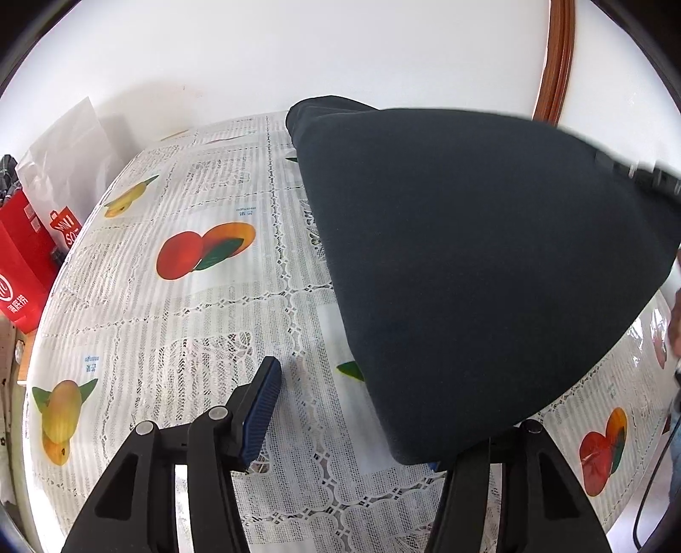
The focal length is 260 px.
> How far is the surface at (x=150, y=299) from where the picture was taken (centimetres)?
I'd estimate 14.0 cm.
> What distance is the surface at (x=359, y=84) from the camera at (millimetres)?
Roughly 372 mm from the viewpoint.
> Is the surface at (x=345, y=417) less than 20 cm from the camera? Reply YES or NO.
YES.
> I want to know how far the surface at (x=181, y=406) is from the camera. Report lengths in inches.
The surface at (x=181, y=406) sits about 4.0 in away.
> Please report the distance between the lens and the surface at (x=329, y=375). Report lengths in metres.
Its depth is about 0.118 m.
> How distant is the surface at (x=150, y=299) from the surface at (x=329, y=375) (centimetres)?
~12.6 cm
